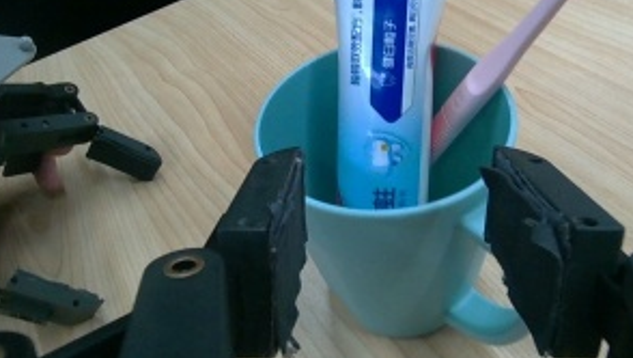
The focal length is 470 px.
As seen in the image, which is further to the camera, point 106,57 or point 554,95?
point 106,57

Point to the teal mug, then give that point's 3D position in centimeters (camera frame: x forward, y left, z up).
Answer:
(386, 255), at (14.3, -2.2, -2.3)

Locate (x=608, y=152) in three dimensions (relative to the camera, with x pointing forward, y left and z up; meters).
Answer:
(0.247, -0.163, 0.015)

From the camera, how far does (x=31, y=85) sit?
0.27 meters

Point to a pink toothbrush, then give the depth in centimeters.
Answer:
(502, 61), 14.1 centimeters

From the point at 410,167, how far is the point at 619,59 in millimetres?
231

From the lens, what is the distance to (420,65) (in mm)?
149

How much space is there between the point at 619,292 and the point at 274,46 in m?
0.35

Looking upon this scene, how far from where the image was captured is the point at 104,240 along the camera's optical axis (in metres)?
0.28

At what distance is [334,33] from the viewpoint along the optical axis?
0.38 metres

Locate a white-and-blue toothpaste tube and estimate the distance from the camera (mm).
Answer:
[386, 29], 143 mm

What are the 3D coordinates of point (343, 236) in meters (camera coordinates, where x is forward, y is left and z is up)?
(0.140, -0.008, -0.017)

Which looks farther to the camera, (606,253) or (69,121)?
(69,121)

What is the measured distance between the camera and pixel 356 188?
0.534 ft

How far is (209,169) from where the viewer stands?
30.2 centimetres

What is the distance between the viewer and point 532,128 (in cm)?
27.0

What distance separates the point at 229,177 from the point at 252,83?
94 mm

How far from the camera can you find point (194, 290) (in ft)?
0.21

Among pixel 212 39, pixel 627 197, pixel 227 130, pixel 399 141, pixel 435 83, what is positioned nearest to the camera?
pixel 399 141
